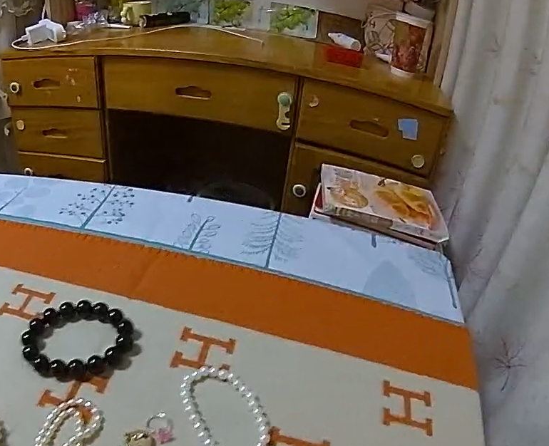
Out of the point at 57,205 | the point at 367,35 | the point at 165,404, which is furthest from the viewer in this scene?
the point at 367,35

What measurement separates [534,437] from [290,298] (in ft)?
0.955

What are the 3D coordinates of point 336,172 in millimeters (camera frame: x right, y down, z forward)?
(127, -105, 883)

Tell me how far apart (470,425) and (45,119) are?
1.235 meters

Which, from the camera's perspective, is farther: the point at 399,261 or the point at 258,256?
the point at 399,261

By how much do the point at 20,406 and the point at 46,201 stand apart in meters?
0.305

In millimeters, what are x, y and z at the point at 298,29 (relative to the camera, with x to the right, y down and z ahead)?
(110, -665, 1392)

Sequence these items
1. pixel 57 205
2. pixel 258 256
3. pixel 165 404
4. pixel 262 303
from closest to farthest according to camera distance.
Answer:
pixel 165 404 < pixel 262 303 < pixel 258 256 < pixel 57 205

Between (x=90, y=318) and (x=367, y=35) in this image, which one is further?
(x=367, y=35)

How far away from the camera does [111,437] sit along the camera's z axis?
0.845ft

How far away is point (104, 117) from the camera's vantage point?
3.612ft

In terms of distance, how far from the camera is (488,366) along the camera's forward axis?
1.869 ft

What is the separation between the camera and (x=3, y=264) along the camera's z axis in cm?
38.7

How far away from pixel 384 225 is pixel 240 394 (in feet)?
1.728

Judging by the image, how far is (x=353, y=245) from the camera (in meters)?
0.502

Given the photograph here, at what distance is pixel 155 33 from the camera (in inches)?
47.20

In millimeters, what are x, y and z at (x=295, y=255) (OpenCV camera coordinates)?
(22, 34, 465)

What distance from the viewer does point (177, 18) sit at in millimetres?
1347

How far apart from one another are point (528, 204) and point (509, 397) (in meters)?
0.248

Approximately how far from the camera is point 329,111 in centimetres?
98.7

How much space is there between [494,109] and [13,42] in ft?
4.068

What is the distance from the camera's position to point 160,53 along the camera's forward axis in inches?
38.89

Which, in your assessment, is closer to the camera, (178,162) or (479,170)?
(479,170)
